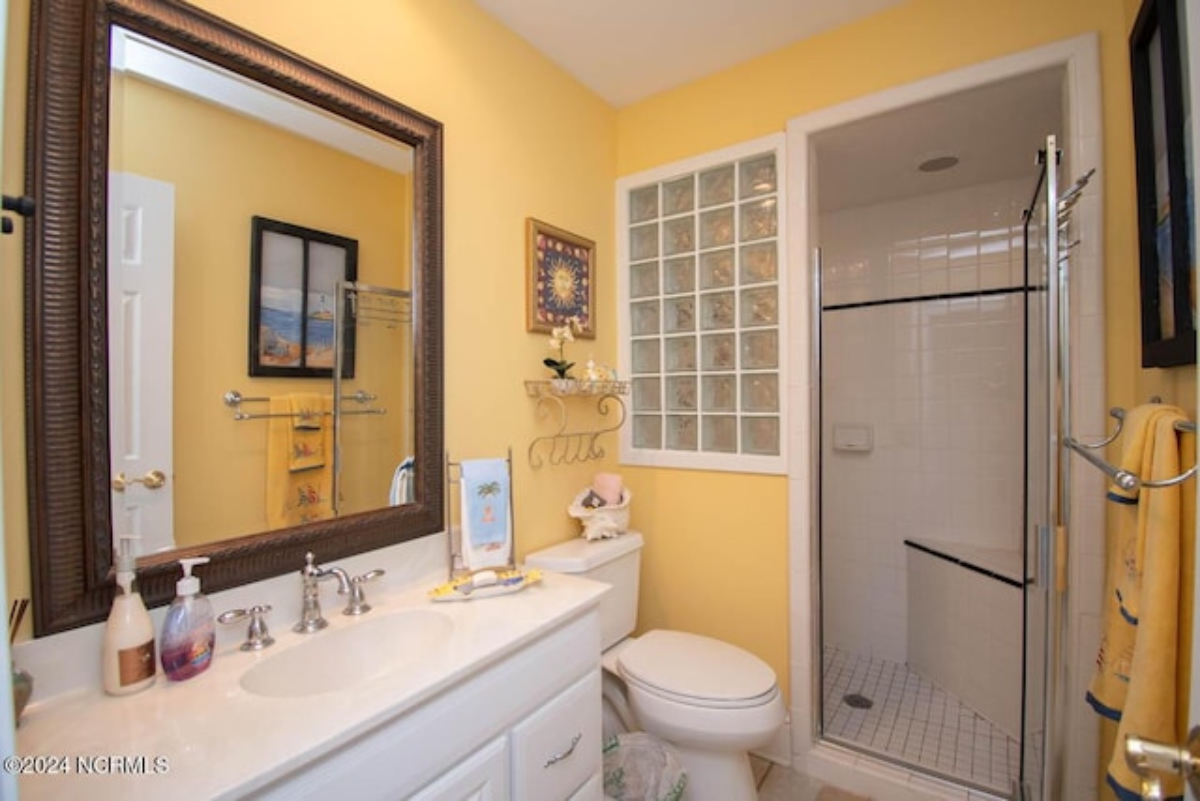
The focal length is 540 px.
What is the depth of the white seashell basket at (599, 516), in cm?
191.8
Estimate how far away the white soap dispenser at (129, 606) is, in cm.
91.3
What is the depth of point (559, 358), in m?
1.880
